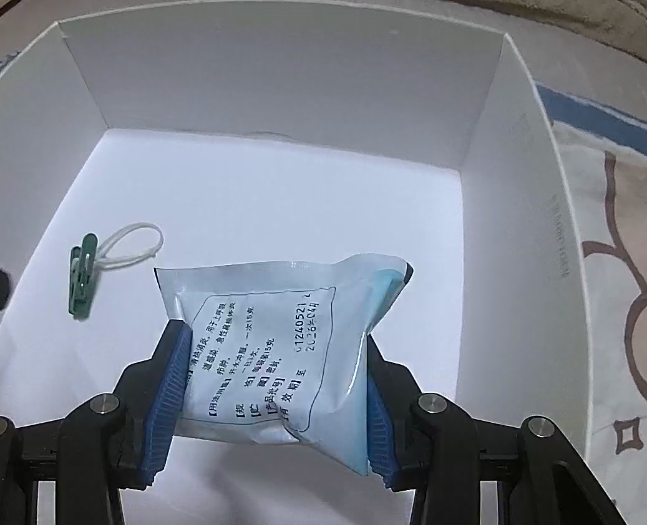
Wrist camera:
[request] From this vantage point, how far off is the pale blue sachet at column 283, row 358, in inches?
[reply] Maybe 4.0 inches.
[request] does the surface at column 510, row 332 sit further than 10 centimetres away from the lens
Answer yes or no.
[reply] yes
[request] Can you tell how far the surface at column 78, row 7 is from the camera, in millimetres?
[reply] Looks like 444 millimetres.
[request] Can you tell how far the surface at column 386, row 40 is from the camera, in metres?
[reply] That's 0.190 metres.
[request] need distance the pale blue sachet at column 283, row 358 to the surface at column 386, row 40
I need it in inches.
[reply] I'd say 7.1 inches.
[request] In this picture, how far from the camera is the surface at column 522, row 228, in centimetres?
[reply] The camera is 15.1 centimetres from the surface at column 522, row 228.
